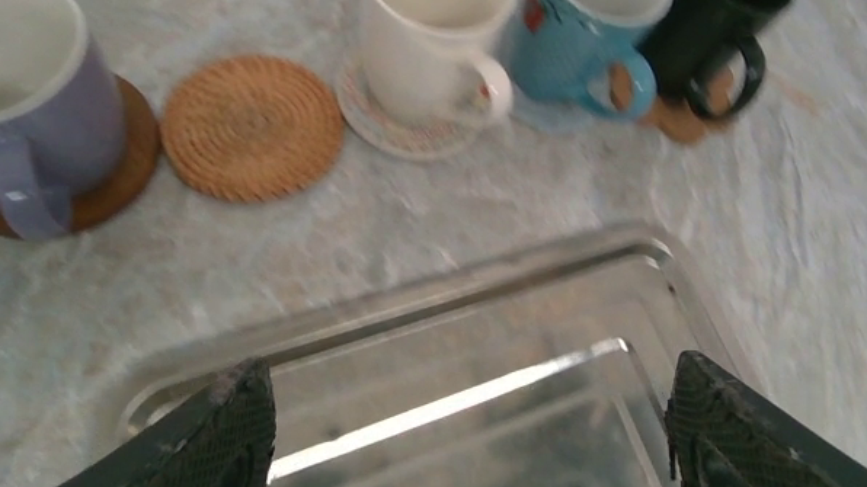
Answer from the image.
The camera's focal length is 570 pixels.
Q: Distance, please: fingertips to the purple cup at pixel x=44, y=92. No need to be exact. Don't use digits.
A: twenty-four centimetres
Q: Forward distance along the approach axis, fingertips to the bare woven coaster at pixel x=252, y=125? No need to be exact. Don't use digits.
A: twenty-six centimetres
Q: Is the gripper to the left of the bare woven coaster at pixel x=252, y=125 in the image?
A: no
